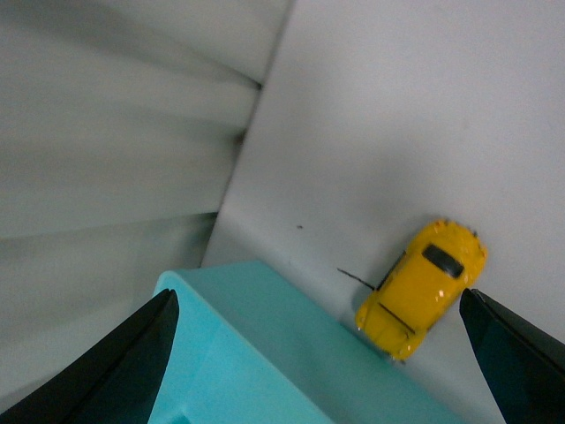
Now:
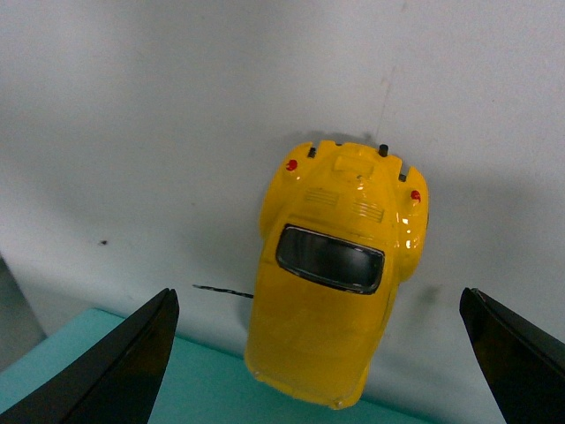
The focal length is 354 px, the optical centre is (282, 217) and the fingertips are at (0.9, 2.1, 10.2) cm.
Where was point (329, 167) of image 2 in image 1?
[452, 231]
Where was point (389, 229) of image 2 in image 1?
[469, 261]
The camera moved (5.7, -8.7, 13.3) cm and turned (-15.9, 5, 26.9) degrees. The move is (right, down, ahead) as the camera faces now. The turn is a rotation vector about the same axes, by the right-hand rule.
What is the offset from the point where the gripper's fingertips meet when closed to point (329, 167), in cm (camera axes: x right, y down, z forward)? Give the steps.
Match in image 1: (452, 231)
Lens distortion: small
Without the rotation = (452, 231) rotated by (15.9, -5, -26.9) degrees = (390, 62)
Shift in y = 62 - 167 = -105 px
Pixels from centre = 62 - 217 = -155 px
Depth = (focal length * move down - pixels from centre * move ahead) / shift = (354 * (-8.7) - (-155) * 13.3) / (-105) = (-3079.8 - (-2061.5)) / (-105) = -1018.3 / (-105) = 9.7 cm
Right of the camera = (x - centre x) * depth / focal length = (329 - 282) * 9.7 / 354 = 1.3 cm
Down from the camera = (y - centre y) * depth / focal length = (167 - 217) * 9.7 / 354 = -1.4 cm
From the fingertips = (right, down, depth) - fingertips = (1.3, -1.4, 9.7) - (0.9, 2.1, 10.2) = (0.4, -3.5, -0.5) cm
Is that point where the fingertips would close? no
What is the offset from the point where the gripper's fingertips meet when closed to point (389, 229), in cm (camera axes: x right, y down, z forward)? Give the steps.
Match in image 1: (469, 261)
Lens distortion: small
Without the rotation = (469, 261) rotated by (15.9, -5, -26.9) degrees = (415, 83)
Shift in y = 83 - 229 = -146 px
Pixels from centre = 83 - 217 = -134 px
Depth = (focal length * move down - pixels from centre * move ahead) / shift = (354 * (-8.7) - (-134) * 13.3) / (-146) = (-3079.8 - (-1782.2)) / (-146) = -1297.6 / (-146) = 8.9 cm
Right of the camera = (x - centre x) * depth / focal length = (389 - 282) * 8.9 / 354 = 2.7 cm
Down from the camera = (y - centre y) * depth / focal length = (229 - 217) * 8.9 / 354 = 0.3 cm
From the fingertips = (right, down, depth) - fingertips = (2.7, 0.3, 8.9) - (0.9, 2.1, 10.2) = (1.8, -1.8, -1.3) cm
Is that point where the fingertips would close? no
